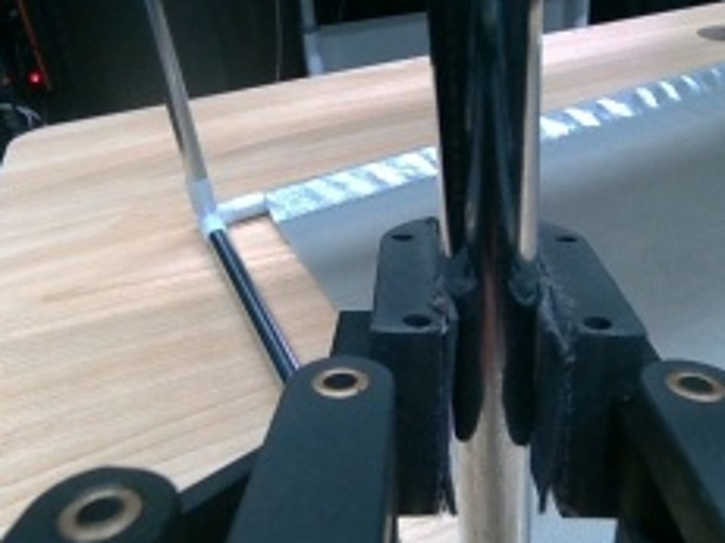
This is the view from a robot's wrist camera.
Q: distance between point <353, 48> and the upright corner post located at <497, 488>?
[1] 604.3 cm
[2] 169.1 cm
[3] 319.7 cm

2

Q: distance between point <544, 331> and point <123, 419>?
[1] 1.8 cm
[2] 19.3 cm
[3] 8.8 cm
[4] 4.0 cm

2

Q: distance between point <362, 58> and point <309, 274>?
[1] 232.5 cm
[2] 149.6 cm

2

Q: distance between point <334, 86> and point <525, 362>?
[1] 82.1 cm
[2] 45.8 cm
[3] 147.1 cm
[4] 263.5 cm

2

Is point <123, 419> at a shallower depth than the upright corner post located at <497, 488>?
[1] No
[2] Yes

1

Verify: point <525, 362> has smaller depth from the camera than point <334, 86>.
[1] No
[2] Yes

2

